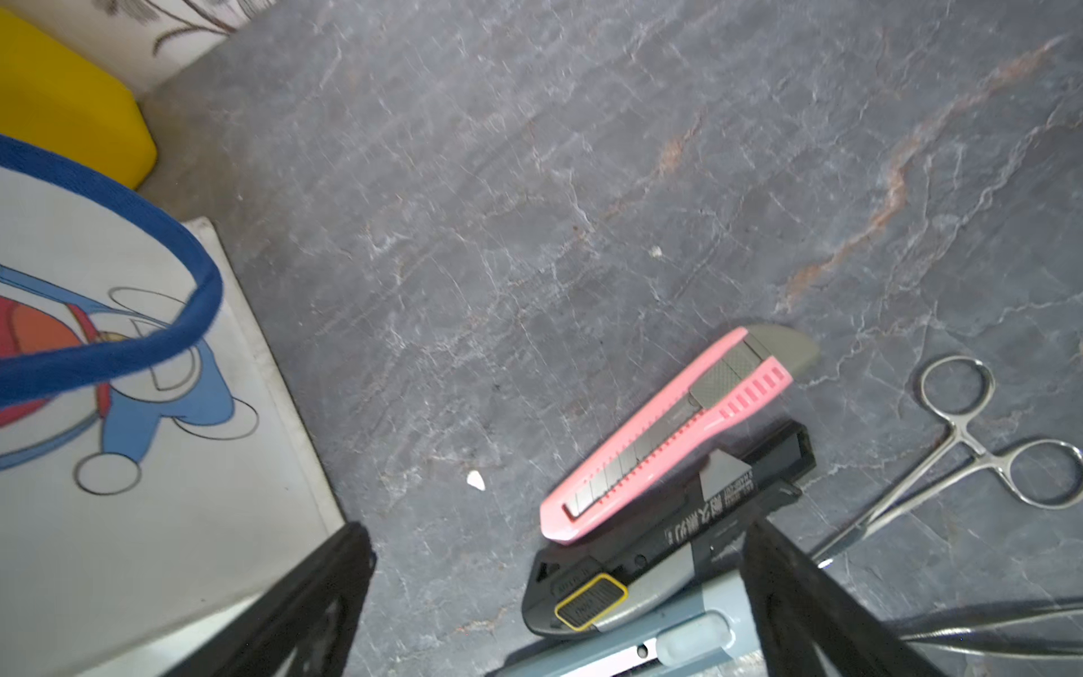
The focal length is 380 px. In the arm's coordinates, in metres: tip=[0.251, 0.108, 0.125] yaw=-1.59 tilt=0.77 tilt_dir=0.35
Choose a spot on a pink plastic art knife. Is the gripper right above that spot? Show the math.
Pink plastic art knife: pixel (667, 436)
Going straight down, the gripper lands at: (621, 488)
Gap right in the image: about 0.025 m
Gap up in the image: about 0.024 m
Image right, in the arm's axes = (cos(yaw), sin(yaw)) = (cos(-1.59), sin(-1.59)) = (-0.019, -1.000)
Image up, in the arm's axes = (-sin(yaw), cos(yaw)) = (1.000, -0.019)
Move = gap right * image right + gap up * image up = 0.025 * (-0.019, -1.000) + 0.024 * (1.000, -0.019) = (0.024, -0.025) m
Goal = tip + move = (0.251, 0.108) + (0.024, -0.025) = (0.275, 0.083) m
Distance to move = sqrt(0.024^2 + (-0.025)^2) = 0.035 m
Lined up (within 0.02 m)? 0.035 >= 0.02, so no
